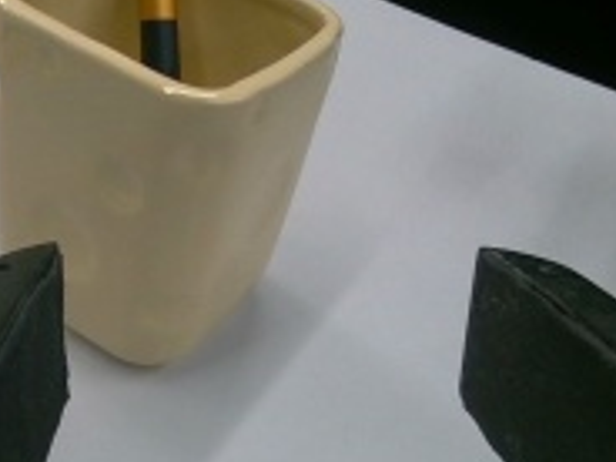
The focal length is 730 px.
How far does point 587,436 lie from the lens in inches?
3.26

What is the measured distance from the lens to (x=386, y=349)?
28.2cm

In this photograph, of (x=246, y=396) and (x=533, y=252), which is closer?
(x=246, y=396)

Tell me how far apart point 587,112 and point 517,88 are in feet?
0.145

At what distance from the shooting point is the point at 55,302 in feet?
0.317

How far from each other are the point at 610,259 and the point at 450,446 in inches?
6.23

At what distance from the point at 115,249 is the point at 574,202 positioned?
0.891 ft

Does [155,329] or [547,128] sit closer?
[155,329]

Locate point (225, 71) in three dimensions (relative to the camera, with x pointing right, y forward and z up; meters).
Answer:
(-0.029, 0.255, 0.055)

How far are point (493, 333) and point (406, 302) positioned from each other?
204 millimetres

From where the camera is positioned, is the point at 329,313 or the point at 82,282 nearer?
the point at 82,282

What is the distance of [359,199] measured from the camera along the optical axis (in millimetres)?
354

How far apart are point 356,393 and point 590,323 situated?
182 millimetres

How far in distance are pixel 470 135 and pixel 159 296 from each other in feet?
0.860

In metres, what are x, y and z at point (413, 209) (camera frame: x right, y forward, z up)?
(0.048, 0.359, 0.010)

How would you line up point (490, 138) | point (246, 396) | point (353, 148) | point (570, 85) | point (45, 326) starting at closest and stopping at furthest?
point (45, 326) < point (246, 396) < point (353, 148) < point (490, 138) < point (570, 85)

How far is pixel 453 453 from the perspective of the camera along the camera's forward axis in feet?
0.830

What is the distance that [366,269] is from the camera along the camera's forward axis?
0.315 metres

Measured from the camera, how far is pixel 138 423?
0.225m

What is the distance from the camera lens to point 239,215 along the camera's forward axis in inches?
8.32

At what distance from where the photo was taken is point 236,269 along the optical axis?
0.236 metres

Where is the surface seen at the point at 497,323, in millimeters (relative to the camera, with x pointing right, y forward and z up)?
(25, 102, -13)

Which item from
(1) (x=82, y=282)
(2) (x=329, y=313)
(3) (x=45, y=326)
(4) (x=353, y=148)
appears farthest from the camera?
(4) (x=353, y=148)
